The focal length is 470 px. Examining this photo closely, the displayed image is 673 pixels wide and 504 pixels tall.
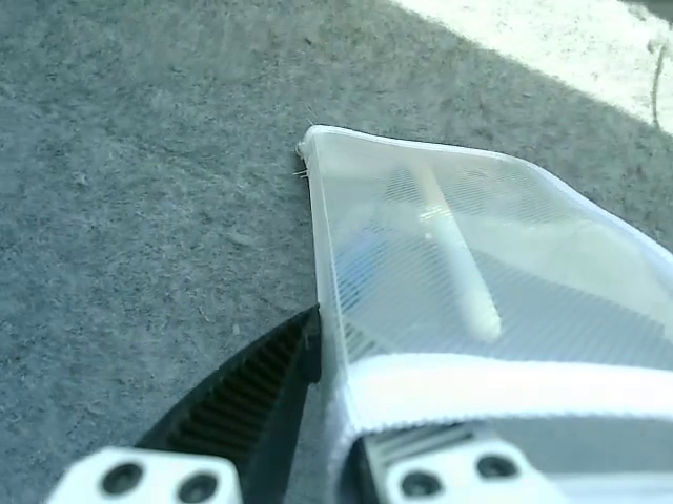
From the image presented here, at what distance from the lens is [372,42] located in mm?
280

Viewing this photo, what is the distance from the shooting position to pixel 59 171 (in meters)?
0.273

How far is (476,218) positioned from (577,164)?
0.088m

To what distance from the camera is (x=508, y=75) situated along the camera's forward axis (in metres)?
0.283

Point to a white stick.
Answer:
(457, 268)

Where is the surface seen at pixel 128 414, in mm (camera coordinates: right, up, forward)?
(-119, -93, 275)

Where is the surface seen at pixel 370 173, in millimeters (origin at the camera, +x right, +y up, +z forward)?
(18, 42, 249)

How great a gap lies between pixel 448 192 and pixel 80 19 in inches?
9.11

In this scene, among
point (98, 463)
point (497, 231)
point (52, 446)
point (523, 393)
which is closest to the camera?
point (98, 463)

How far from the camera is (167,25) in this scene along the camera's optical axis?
27.5cm

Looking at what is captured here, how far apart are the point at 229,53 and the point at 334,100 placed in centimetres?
6.6

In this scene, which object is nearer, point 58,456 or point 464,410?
point 464,410

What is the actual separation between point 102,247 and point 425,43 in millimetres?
222

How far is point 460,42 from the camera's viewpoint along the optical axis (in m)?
0.282

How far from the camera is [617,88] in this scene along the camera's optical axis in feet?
0.939

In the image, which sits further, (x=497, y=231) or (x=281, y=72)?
(x=281, y=72)

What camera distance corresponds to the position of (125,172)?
0.274 meters

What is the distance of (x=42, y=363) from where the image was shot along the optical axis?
0.273 metres
